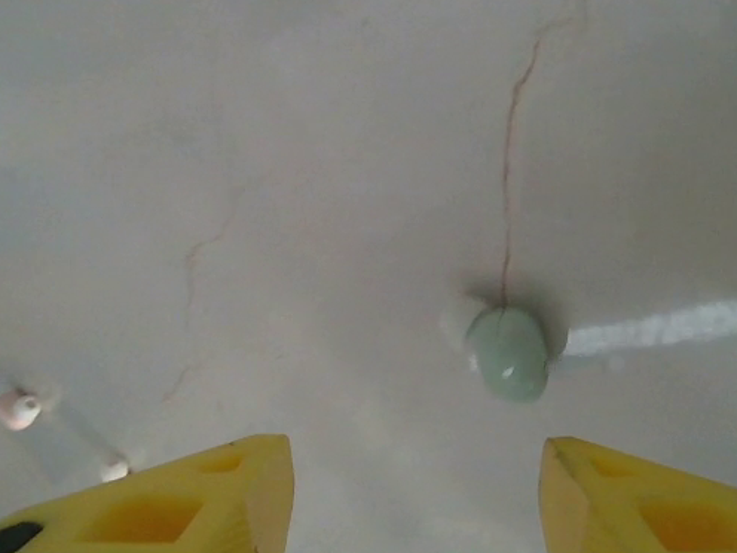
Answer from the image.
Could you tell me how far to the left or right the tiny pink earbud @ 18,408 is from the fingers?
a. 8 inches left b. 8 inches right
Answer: a
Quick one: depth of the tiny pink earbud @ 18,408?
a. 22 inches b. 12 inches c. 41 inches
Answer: b
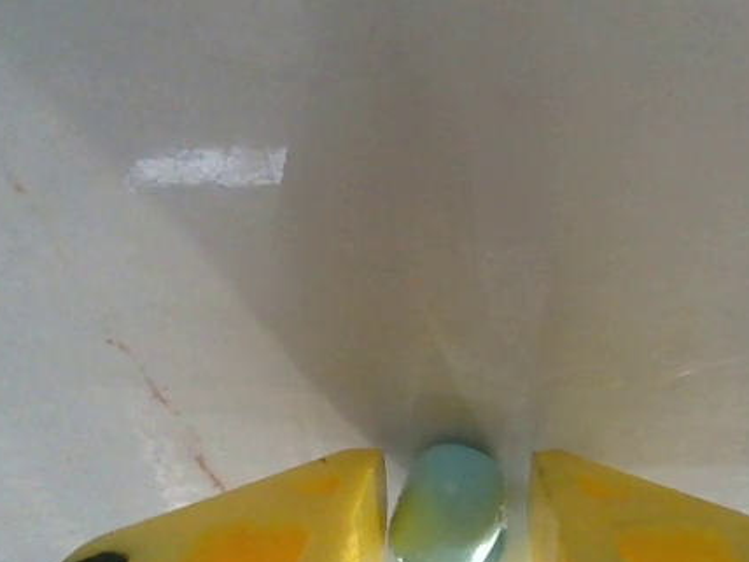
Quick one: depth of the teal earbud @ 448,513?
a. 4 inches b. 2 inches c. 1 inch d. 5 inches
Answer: a
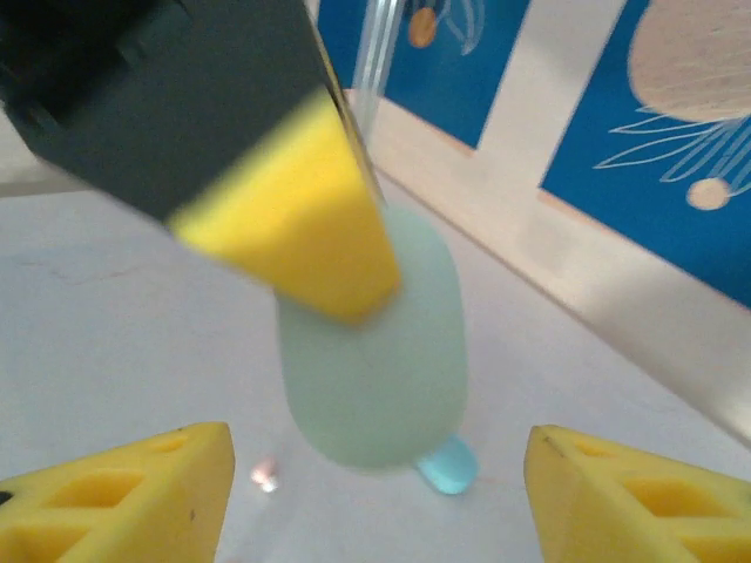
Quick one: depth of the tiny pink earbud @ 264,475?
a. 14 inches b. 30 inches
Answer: a
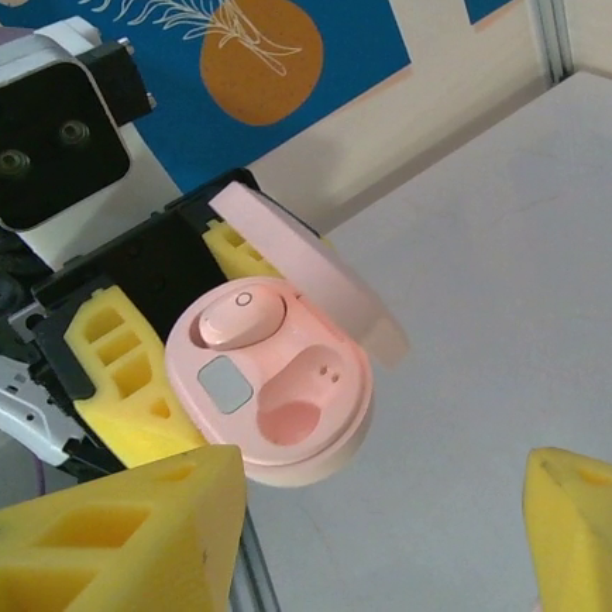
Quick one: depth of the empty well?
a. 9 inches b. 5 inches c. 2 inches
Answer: b
